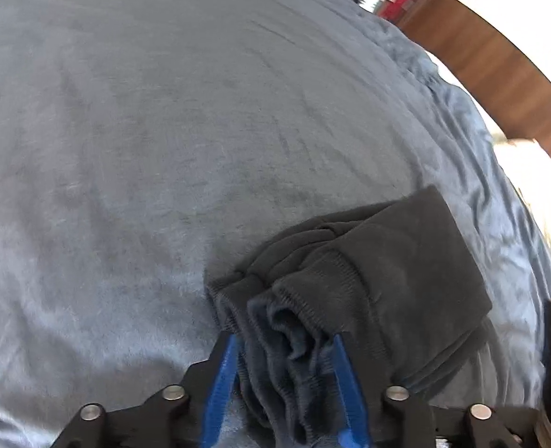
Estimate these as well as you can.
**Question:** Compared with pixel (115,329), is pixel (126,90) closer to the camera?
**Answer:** No.

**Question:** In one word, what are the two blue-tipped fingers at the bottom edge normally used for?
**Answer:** Gripping

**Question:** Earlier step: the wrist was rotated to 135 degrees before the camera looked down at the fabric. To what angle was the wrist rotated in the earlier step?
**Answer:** The wrist was rotated to 135 degrees.

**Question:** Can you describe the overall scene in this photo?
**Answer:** A dark, folded piece of fabric with ribbed edges lies on a wrinkled grey sheet. A gripper with blue tips reaches in from the bottom edge. Part of a brown surface shows in the top right corner.

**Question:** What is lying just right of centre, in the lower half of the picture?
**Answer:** Folded dark cloth

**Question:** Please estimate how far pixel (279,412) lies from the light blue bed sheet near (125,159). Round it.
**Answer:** 25 cm.

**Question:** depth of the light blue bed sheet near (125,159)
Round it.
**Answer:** 24 cm.

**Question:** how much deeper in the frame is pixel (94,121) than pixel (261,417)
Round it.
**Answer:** 7 cm.

